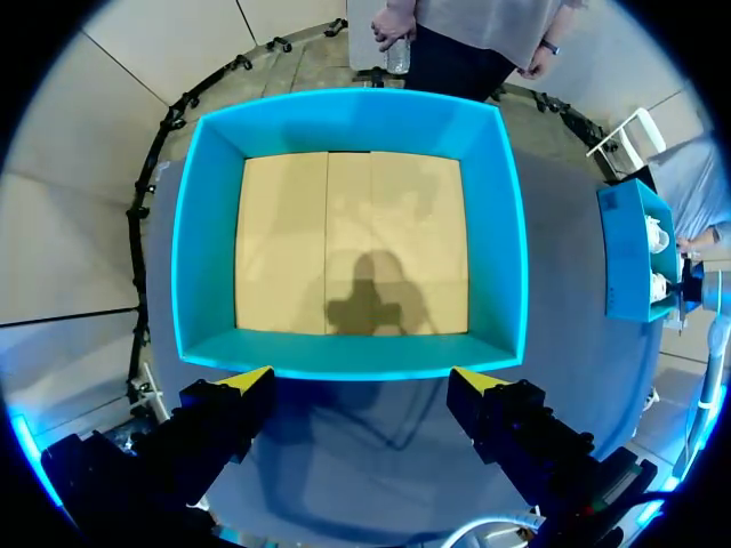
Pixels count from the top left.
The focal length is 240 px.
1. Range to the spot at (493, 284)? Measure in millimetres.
264 millimetres, roughly.
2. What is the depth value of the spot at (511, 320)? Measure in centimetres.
The spot at (511, 320) sits about 22.3 centimetres away.
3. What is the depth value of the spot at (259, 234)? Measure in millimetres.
Somewhere near 338 millimetres.
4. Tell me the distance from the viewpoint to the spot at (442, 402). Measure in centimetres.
Estimated at 34.4 centimetres.
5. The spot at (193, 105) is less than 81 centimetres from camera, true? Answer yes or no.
no
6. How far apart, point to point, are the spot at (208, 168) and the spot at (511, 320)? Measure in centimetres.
Estimated: 40.7 centimetres.
